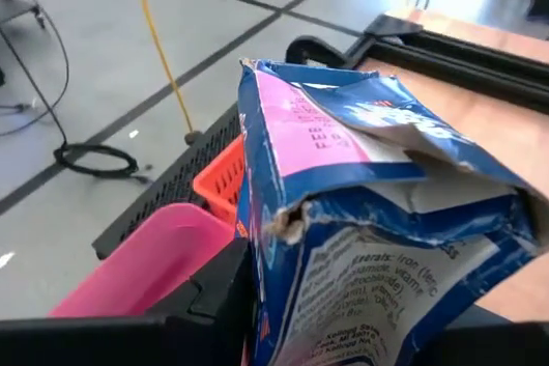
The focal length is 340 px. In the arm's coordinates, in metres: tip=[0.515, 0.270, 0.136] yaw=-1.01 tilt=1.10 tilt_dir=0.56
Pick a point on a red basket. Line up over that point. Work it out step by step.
Red basket: at (217, 181)
Where the gripper would land: (293, 248)
Error right in the image ≈ -0.042 m
Error up in the image ≈ 0.099 m
Image right, in the arm's axes = (cos(yaw), sin(yaw)) = (cos(-1.01), sin(-1.01)) = (0.532, -0.847)
Image up, in the arm's axes = (-sin(yaw), cos(yaw)) = (0.847, 0.532)
Move = error right × image right + error up × image up = -0.042 × (0.532, -0.847) + 0.099 × (0.847, 0.532) = (0.062, 0.088) m
Goal = tip + move = (0.515, 0.270) + (0.062, 0.088) = (0.577, 0.358) m
Length of the move = √(0.062² + 0.088²) = 0.108 m
Lined up before moving (within 0.02 m)? 0.108 ≥ 0.02, so no
